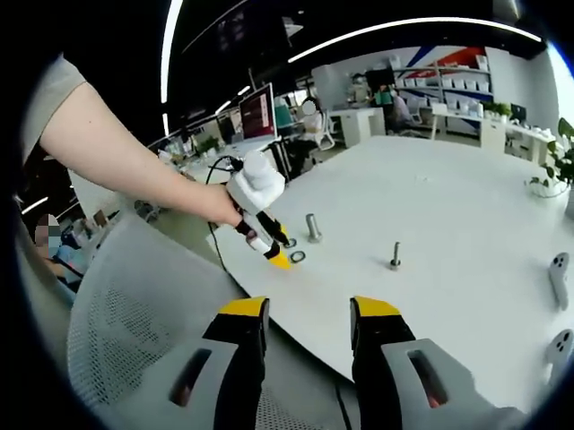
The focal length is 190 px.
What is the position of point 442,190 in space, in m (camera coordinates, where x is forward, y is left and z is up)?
(0.445, -0.413, 0.073)

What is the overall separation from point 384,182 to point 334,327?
48.1 centimetres

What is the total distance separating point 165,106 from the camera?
11.722ft

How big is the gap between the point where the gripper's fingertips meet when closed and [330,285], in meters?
0.201

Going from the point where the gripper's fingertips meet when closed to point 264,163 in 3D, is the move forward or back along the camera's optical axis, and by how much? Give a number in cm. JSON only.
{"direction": "forward", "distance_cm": 11.8}

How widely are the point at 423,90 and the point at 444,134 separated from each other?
1.305m

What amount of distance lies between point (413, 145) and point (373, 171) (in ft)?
1.343

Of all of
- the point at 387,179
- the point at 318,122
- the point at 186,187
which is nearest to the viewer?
the point at 186,187

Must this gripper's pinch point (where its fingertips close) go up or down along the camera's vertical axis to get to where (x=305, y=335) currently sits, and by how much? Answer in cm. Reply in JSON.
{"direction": "down", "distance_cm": 12.4}

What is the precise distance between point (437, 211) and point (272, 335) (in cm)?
44.6

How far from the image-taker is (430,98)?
3.357 metres

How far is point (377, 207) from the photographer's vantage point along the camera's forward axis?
46.8cm

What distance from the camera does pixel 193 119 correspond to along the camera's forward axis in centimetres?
424.4

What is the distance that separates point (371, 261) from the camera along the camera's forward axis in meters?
0.331

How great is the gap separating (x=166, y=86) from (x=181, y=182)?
5169 mm

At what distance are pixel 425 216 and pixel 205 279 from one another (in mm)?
501

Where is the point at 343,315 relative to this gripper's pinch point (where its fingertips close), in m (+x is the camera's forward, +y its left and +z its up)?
(0.129, -0.053, -0.098)

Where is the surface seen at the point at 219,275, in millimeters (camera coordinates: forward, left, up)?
(385, 186, -135)

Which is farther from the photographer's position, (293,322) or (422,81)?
(422,81)

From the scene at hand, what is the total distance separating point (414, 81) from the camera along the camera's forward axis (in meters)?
3.415

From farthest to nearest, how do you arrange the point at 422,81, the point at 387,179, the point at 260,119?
the point at 422,81 → the point at 260,119 → the point at 387,179

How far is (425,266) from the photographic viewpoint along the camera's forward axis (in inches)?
10.94

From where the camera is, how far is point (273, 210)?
605mm

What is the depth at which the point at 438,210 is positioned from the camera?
1.255 feet

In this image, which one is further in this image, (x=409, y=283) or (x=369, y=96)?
(x=369, y=96)

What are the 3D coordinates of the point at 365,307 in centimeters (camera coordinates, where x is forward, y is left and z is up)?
(9.1, -3.5, -5.0)

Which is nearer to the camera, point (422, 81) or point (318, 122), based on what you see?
point (318, 122)
